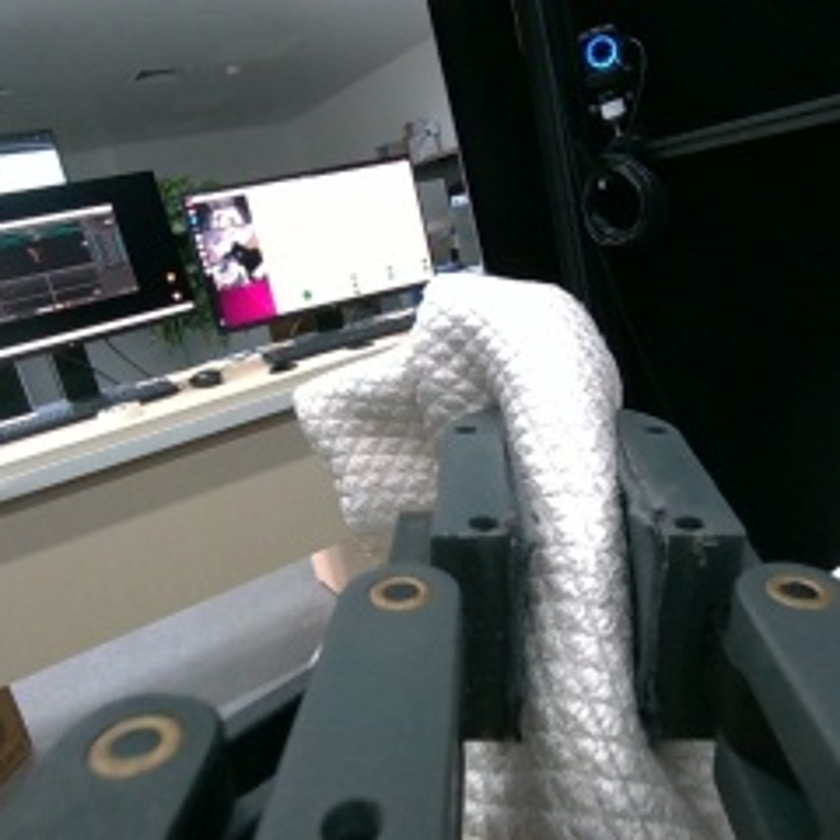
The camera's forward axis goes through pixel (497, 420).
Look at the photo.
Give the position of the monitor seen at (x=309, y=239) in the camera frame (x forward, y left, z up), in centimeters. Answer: 198.0, 48.6, 47.2
